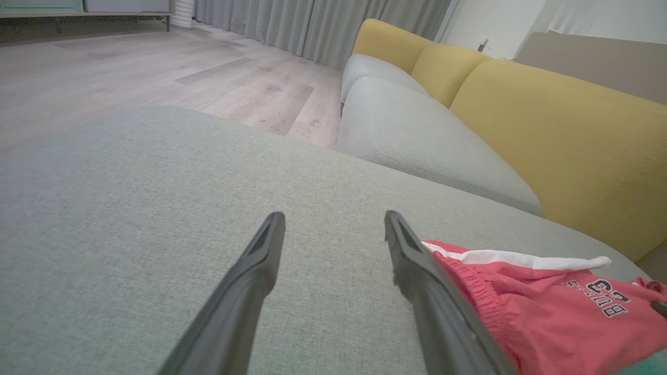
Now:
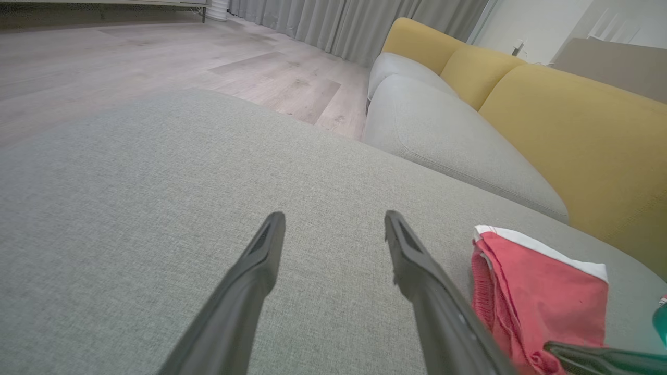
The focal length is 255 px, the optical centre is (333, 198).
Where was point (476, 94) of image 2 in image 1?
[446, 91]
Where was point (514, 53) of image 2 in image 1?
[479, 49]
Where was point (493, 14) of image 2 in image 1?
[458, 12]
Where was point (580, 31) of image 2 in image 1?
[540, 25]
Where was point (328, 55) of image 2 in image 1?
[299, 59]
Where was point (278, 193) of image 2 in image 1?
[241, 216]
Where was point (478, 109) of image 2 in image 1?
[449, 106]
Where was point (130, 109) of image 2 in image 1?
[78, 134]
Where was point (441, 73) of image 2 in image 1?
[411, 72]
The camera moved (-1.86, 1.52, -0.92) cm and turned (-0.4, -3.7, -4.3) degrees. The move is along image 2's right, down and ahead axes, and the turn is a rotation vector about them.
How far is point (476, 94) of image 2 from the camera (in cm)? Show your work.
In image 1: (446, 91)
Lens distortion: small
With the camera's turn undone = (446, 91) rotated by (0.4, 3.7, 4.3) degrees = (475, 95)
Shift in x = 475 - 476 = -1 px, too small to triangulate
Depth: about 159.0 cm
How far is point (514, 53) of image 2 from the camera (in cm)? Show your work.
In image 1: (479, 49)
Lens distortion: small
With the camera's turn undone = (479, 49) rotated by (0.4, 3.7, 4.3) degrees = (514, 53)
Shift in x = 514 - 514 = 0 px, too small to triangulate
Depth: about 193.9 cm
